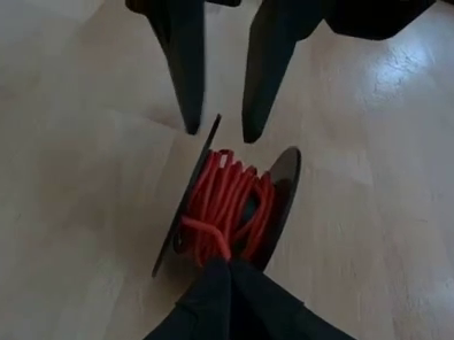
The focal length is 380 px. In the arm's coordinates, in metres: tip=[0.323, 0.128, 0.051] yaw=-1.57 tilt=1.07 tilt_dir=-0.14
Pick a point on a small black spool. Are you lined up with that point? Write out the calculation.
Small black spool: pixel (286, 194)
Spot straight below the gripper: (187, 338)
Offset right in the image ≈ 0.026 m
Offset up in the image ≈ 0.039 m
Image right, in the arm's axes = (cos(yaw), sin(yaw)) = (cos(-1.57), sin(-1.57)) = (0.001, -1.000)
Image up, in the arm's axes = (-sin(yaw), cos(yaw)) = (1.000, 0.001)
Move = offset right × image right + offset up × image up = 0.026 × (0.001, -1.000) + 0.039 × (1.000, 0.001) = (0.039, -0.026) m
Goal = tip + move = (0.323, 0.128) + (0.039, -0.026) = (0.362, 0.102) m
Length of the move = √(0.039² + (-0.026)²) = 0.047 m
Lined up (within 0.02 m)? 0.047 ≥ 0.02, so no
